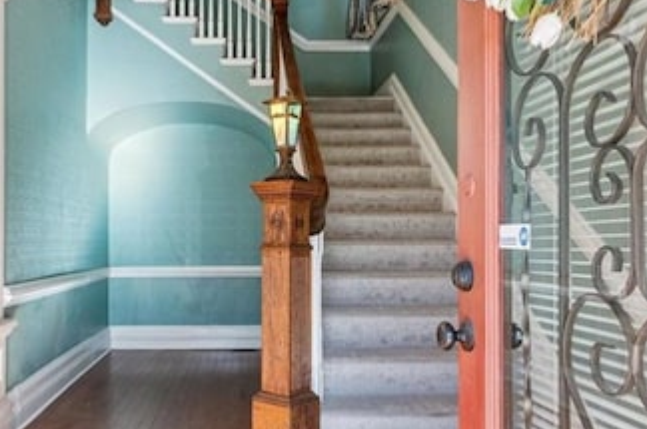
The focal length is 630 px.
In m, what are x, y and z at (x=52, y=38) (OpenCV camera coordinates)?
(-1.90, -1.22, 4.28)

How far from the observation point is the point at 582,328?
114cm

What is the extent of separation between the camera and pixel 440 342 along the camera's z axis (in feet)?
4.57

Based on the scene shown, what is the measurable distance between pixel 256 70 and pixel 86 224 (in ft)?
6.47

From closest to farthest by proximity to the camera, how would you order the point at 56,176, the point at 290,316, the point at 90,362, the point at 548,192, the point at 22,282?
the point at 548,192
the point at 290,316
the point at 22,282
the point at 56,176
the point at 90,362

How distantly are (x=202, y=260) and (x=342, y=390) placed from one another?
12.3 ft

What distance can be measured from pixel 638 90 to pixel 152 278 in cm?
570

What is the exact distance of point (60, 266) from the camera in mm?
4445

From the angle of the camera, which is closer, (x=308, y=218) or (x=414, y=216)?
(x=308, y=218)

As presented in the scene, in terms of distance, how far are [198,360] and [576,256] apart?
191 inches

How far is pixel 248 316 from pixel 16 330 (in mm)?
3097

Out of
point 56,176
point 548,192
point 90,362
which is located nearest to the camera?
point 548,192

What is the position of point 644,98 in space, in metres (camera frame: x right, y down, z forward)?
(0.47, -0.17, 1.01)

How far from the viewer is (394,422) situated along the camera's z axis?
2662mm

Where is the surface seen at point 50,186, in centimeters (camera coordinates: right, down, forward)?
(-190, -19, 419)

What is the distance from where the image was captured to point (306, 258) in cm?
267

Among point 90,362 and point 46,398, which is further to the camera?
point 90,362

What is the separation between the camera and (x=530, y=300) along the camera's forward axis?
1.28m

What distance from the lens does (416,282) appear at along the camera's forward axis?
3.50 meters

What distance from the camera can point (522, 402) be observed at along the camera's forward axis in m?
1.27

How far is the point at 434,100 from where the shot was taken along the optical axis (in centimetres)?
448

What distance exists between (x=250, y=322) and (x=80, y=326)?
1.90m
